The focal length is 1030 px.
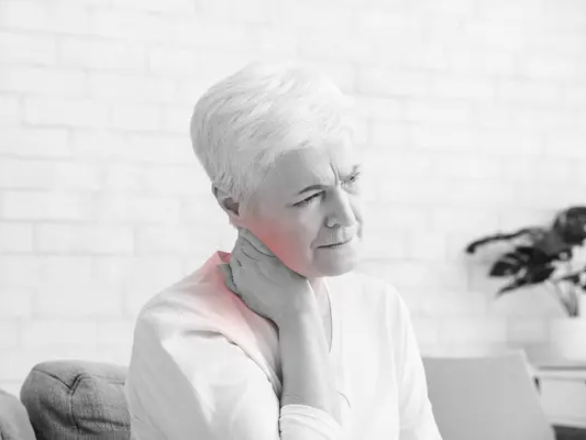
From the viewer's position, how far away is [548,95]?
4.34 m

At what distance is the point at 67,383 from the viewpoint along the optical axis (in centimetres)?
207

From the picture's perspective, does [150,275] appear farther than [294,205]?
Yes

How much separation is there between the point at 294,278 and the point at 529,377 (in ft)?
6.04

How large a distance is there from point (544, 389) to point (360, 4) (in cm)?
161

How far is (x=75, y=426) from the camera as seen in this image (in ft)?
6.64

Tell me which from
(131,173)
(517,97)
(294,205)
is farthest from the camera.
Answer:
(517,97)

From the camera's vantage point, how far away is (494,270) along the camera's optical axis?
4119mm

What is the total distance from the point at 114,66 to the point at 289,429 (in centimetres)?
239

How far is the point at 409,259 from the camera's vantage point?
4045 millimetres

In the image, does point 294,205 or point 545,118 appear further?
point 545,118

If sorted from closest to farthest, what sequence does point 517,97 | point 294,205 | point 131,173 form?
1. point 294,205
2. point 131,173
3. point 517,97

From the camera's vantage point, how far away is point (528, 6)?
4308 mm

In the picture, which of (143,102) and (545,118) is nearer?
(143,102)

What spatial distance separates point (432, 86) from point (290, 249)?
2.76 meters

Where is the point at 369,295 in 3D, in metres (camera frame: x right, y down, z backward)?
(0.13, 0.13, -1.72)

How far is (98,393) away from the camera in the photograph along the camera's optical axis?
206 centimetres

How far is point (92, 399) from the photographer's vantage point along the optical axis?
2.04m

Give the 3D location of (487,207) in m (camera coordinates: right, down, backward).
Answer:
(0.80, -0.05, -4.21)

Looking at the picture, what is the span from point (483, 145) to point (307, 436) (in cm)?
299

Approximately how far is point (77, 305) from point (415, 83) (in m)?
1.58

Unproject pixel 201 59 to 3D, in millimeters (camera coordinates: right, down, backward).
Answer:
(-325, -569, -3678)

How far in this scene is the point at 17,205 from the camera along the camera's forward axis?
3383 mm
